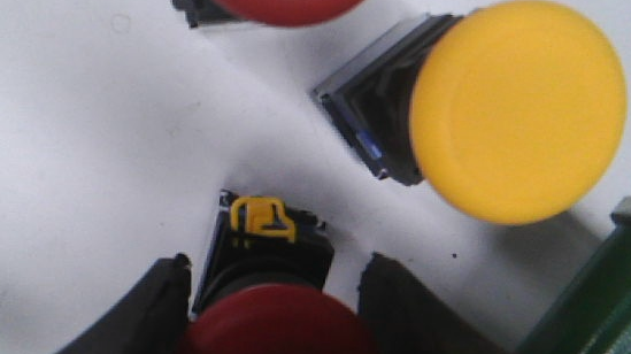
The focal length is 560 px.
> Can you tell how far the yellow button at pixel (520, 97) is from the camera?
Approx. 0.095 metres
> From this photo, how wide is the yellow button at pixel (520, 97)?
Approx. 0.037 metres
